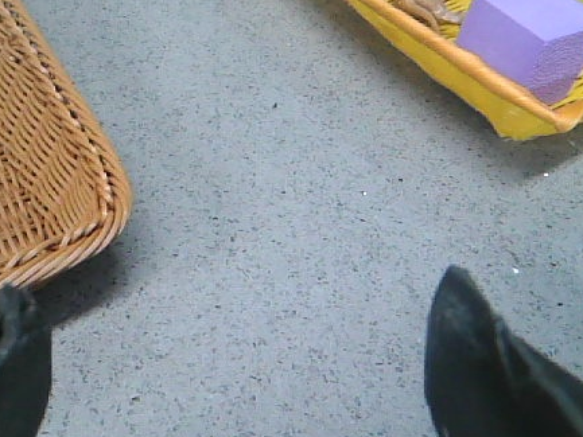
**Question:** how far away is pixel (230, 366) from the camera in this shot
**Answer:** 31.7 centimeters

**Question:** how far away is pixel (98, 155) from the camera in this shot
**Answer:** 30.6 centimeters

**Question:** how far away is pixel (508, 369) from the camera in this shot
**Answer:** 8.7 centimeters

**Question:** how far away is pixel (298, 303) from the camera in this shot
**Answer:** 34.3 centimeters

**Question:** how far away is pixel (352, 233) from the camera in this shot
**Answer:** 37.6 centimeters

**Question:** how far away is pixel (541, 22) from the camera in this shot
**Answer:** 39.2 centimeters

